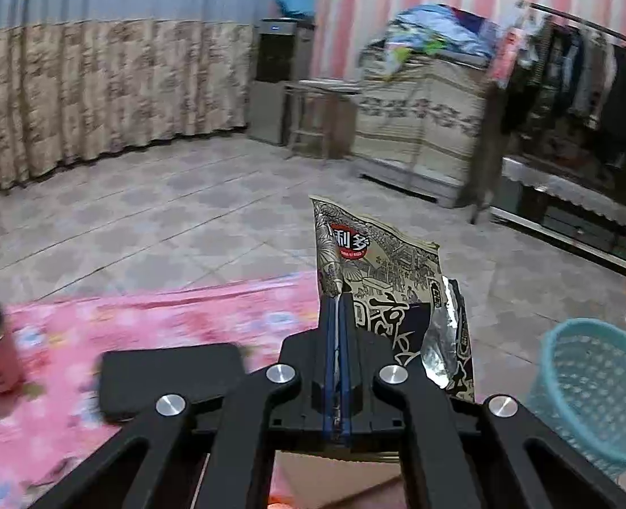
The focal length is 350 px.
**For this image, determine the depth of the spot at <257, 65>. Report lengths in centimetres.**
Looks like 253.8 cm.

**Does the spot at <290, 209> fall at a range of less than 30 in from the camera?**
no

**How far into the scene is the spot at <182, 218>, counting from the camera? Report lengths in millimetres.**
1530 mm or so.

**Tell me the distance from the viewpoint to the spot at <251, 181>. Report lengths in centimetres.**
Close to 199.9 cm.

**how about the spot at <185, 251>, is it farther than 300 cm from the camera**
no

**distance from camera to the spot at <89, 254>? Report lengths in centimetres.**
Maybe 118.7 cm.

